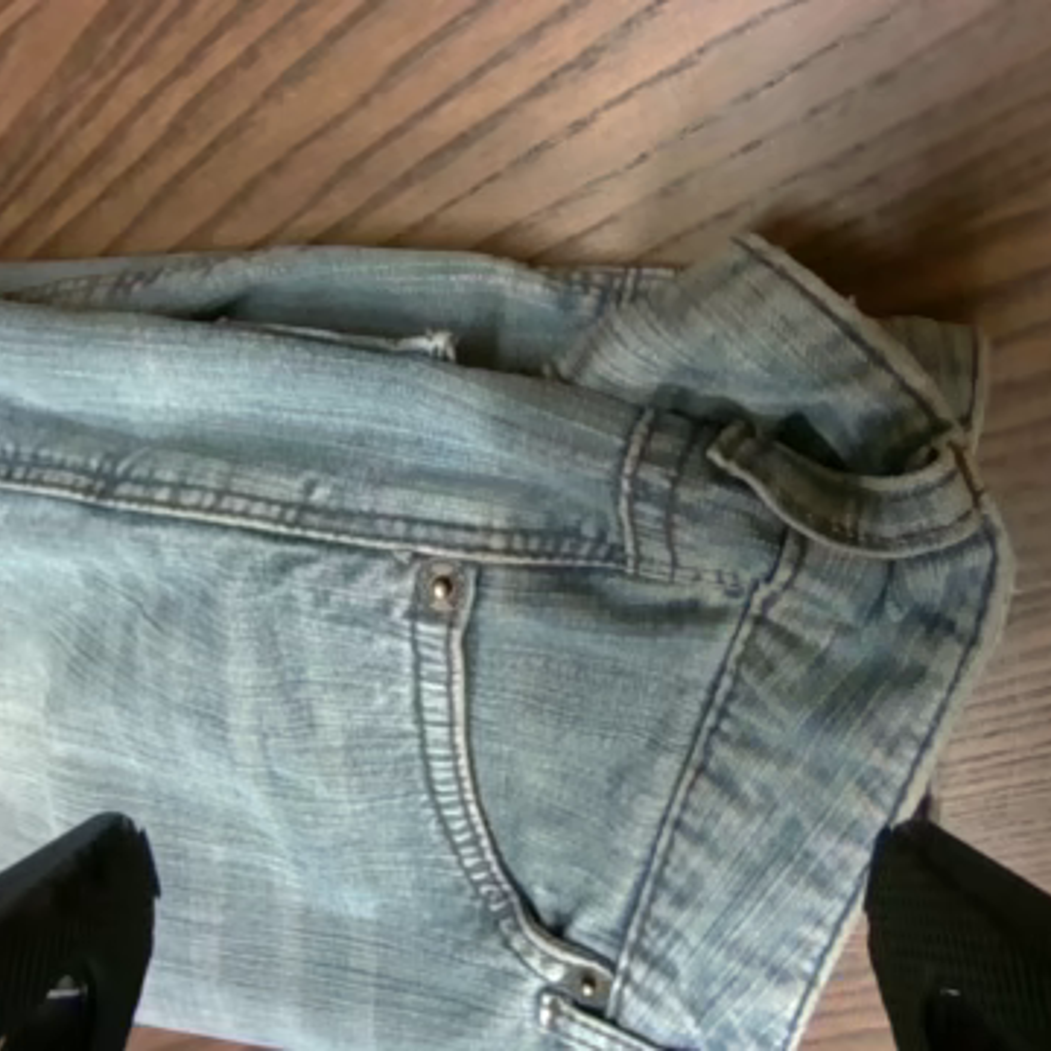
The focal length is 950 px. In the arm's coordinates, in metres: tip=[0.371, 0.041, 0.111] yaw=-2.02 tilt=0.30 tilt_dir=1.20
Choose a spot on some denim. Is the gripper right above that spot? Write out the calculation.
Denim: at (442, 570)
Going straight down, the gripper lands at: (669, 481)
Error right in the image ≈ -0.049 m
Error up in the image ≈ -0.030 m
Image right, in the arm's axes = (cos(yaw), sin(yaw)) = (cos(-2.02), sin(-2.02)) = (-0.434, -0.901)
Image up, in the arm's axes = (-sin(yaw), cos(yaw)) = (0.901, -0.434)
Move = error right × image right + error up × image up = -0.049 × (-0.434, -0.901) + (-0.030) × (0.901, -0.434) = (-0.006, 0.057) m
Target = tip + move = (0.371, 0.041) + (-0.006, 0.057) = (0.365, 0.098) m
Distance to move = √((-0.006)² + 0.057²) = 0.057 m
Lined up (within 0.02 m)? 0.057 ≥ 0.02, so no
